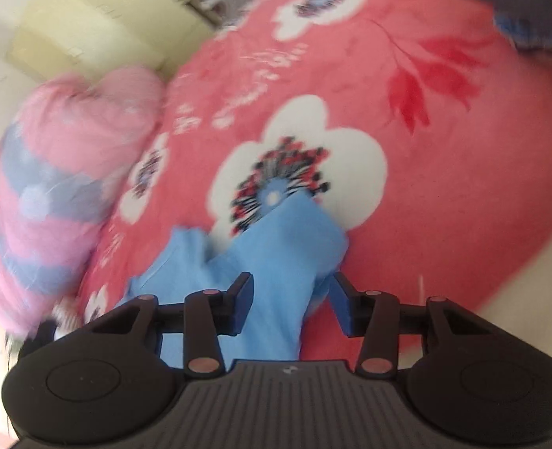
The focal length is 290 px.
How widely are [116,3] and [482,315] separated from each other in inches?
91.12

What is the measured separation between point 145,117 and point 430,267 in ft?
2.707

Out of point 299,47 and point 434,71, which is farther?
point 299,47

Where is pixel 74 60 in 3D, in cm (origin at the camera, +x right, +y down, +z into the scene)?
(-149.5, -116.8, 150.5)

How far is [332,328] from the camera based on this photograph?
0.686 feet

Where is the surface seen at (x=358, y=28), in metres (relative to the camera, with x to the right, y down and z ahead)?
(0.109, -0.264, 0.320)

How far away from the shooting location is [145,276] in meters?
0.452

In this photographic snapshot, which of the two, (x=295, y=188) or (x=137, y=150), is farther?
(x=137, y=150)

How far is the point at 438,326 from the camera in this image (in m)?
0.069

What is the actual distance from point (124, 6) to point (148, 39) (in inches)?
13.18

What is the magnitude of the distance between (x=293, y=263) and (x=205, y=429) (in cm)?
17.1

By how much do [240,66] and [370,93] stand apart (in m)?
0.349

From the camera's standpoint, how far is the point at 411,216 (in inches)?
7.95

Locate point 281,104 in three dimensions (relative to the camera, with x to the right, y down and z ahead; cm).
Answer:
(0.7, -15.7, 36.3)

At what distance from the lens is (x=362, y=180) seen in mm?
239

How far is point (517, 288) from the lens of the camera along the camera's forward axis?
0.432ft

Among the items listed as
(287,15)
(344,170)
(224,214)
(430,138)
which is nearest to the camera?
(430,138)

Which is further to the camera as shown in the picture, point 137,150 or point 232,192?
point 137,150

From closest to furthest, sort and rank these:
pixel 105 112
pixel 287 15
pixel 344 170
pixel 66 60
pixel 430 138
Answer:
pixel 430 138
pixel 344 170
pixel 287 15
pixel 105 112
pixel 66 60

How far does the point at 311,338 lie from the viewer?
0.214m

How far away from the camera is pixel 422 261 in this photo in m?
0.186

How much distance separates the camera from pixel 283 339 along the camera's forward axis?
0.205m

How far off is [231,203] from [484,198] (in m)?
0.274
